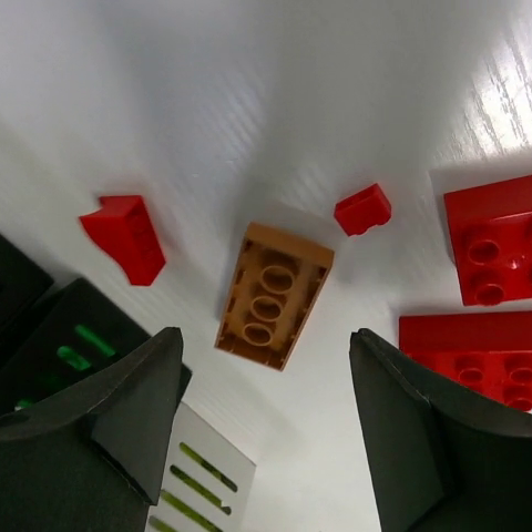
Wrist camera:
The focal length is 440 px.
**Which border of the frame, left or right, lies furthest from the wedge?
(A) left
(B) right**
B

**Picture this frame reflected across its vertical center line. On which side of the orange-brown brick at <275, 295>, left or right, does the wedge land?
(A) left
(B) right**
B

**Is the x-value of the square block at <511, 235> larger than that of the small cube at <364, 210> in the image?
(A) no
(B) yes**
B

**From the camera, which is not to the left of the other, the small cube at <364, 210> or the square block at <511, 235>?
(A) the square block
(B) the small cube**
A

